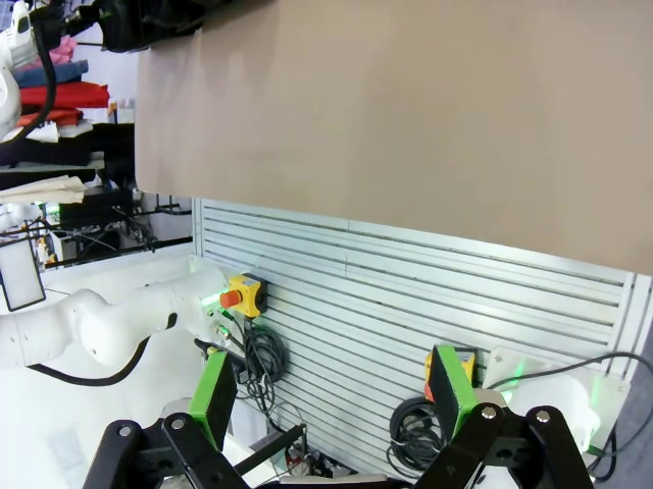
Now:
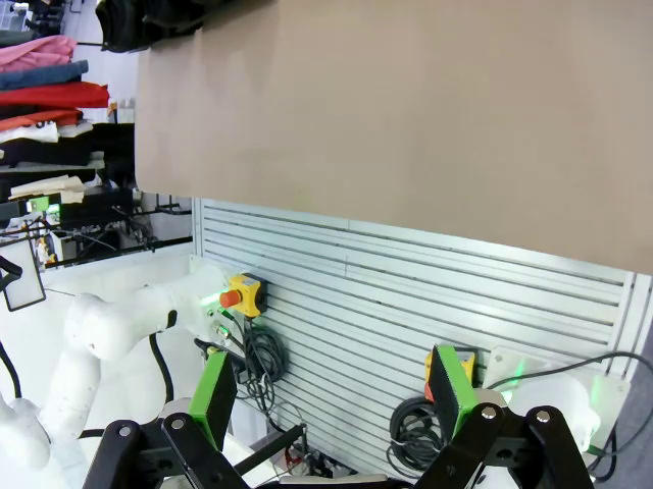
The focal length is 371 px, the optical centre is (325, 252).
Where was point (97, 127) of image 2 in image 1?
[97, 127]
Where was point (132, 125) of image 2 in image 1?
[132, 126]
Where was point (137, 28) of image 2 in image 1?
[133, 28]
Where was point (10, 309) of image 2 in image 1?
[10, 309]
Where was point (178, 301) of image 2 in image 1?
[178, 301]
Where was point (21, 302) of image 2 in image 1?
[21, 302]
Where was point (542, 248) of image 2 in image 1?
[541, 248]
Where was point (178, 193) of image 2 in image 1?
[177, 193]
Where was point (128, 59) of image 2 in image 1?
[128, 59]
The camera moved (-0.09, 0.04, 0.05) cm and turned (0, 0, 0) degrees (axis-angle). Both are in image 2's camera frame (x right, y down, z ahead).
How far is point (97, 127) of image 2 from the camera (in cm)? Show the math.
Same point in image 1: (97, 127)
Lens distortion: too large to triangulate
Depth ≈ 167.9 cm
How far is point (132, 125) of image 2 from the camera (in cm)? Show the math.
Same point in image 1: (132, 126)
Lens distortion: too large to triangulate
Depth ≈ 185.9 cm
